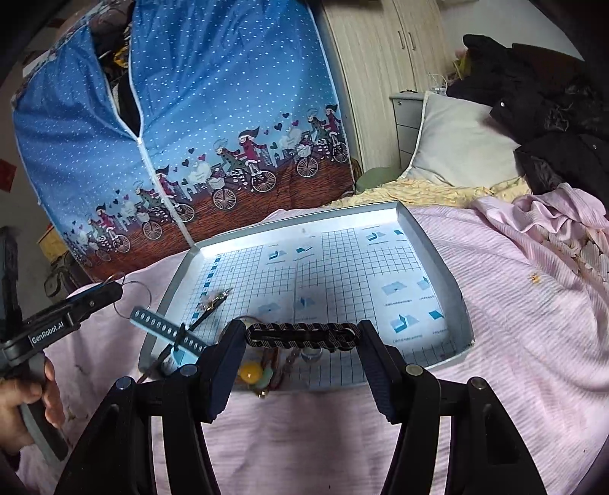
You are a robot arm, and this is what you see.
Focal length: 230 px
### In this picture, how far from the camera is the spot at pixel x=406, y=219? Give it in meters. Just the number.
0.301

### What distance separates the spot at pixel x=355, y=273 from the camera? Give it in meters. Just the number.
0.279

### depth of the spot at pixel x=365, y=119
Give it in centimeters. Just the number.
85.6

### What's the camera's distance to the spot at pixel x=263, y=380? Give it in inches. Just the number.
6.6

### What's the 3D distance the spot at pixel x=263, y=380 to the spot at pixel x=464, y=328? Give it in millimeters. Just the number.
175

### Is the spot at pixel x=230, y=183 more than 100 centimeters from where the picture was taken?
No

